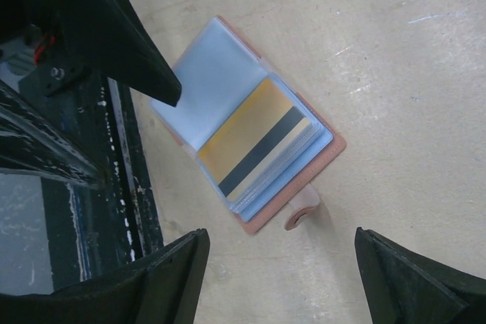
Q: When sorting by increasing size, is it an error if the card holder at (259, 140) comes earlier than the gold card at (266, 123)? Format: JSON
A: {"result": "yes"}
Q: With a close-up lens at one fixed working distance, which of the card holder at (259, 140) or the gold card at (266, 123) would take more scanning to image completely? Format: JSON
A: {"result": "the card holder"}
